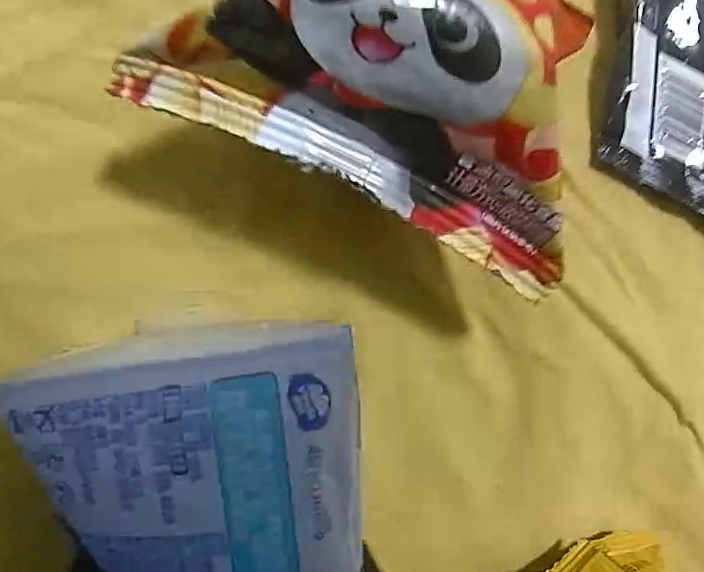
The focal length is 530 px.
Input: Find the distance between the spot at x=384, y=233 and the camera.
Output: 12.5cm.
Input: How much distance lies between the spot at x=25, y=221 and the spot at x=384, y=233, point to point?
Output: 8.3cm.
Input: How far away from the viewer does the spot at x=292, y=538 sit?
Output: 7.1cm.
